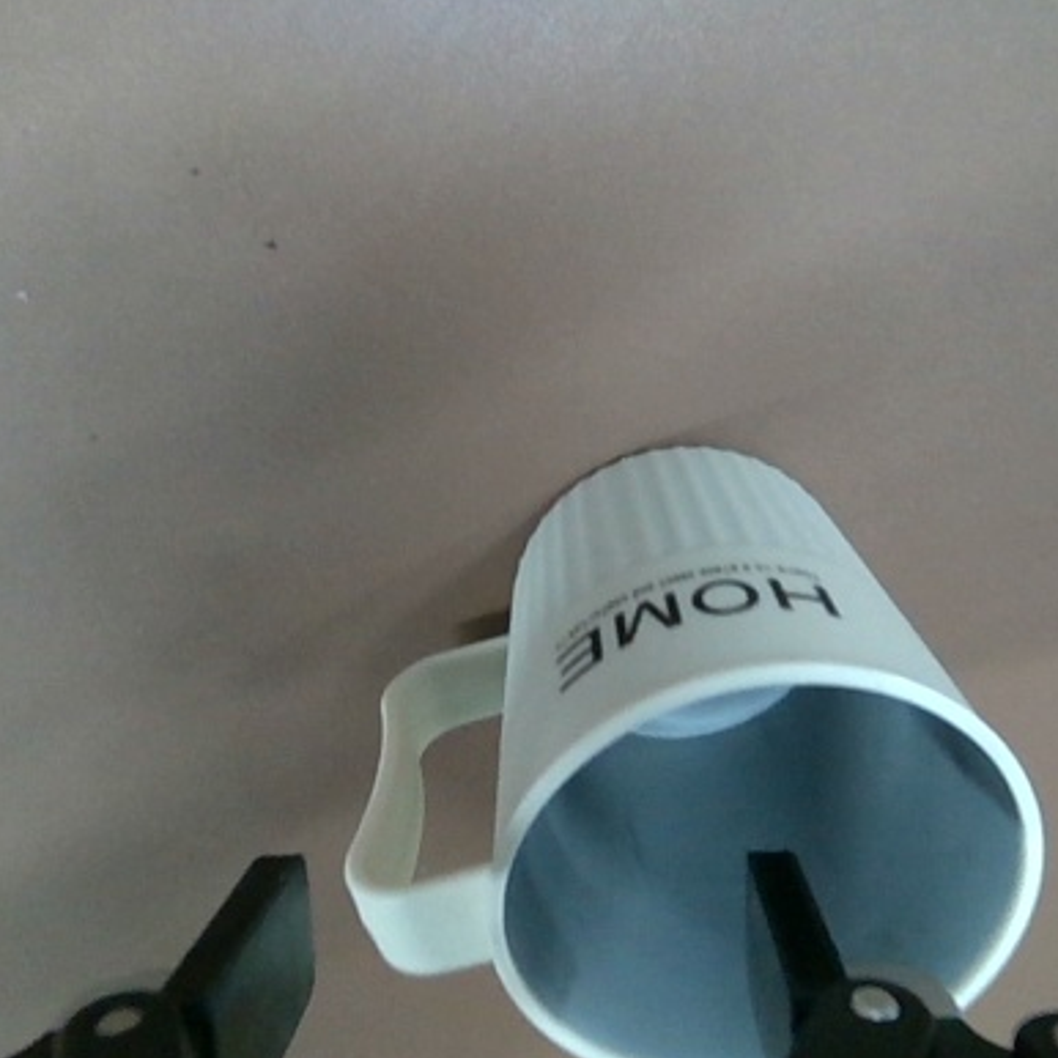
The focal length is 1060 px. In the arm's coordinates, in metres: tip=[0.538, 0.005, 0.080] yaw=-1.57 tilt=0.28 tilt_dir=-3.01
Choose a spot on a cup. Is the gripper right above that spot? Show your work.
Cup: at (744, 779)
Spot straight below the gripper: (529, 892)
Gap right in the picture ≈ 0.046 m
Gap up in the picture ≈ -0.026 m, after correcting for the viewing angle (in raw pixels, the point is above the landing spot)
Picture right, in the arm's axes = (cos(yaw), sin(yaw)) = (cos(-1.57), sin(-1.57)) = (0.001, -1.000)
Picture up, in the arm's axes = (-sin(yaw), cos(yaw)) = (1.000, 0.001)
Move = gap right × picture right + gap up × picture up = 0.046 × (0.001, -1.000) + (-0.026) × (1.000, 0.001) = (-0.026, -0.046) m
New position = tip + move = (0.538, 0.005) + (-0.026, -0.046) = (0.512, -0.041) m
Length of the move = √((-0.026)² + (-0.046)²) = 0.053 m
Lined up (within 0.02 m)? 0.053 ≥ 0.02, so no
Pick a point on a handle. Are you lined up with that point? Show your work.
Handle: at (415, 804)
Spot straight below the gripper: (529, 892)
Gap right in the picture ≈ -0.023 m
Gap up in the picture ≈ -0.017 m, after correcting for the viewing angle (in raw pixels, the point is above the landing spot)
Picture right, in the arm's axes = (cos(yaw), sin(yaw)) = (cos(-1.57), sin(-1.57)) = (0.001, -1.000)
Picture up, in the arm's axes = (-sin(yaw), cos(yaw)) = (1.000, 0.001)
Move = gap right × picture right + gap up × picture up = -0.023 × (0.001, -1.000) + (-0.017) × (1.000, 0.001) = (-0.017, 0.023) m
New position = tip + move = (0.538, 0.005) + (-0.017, 0.023) = (0.521, 0.028) m
Length of the move = √((-0.017)² + 0.023²) = 0.029 m
Lined up (within 0.02 m)? 0.029 ≥ 0.02, so no
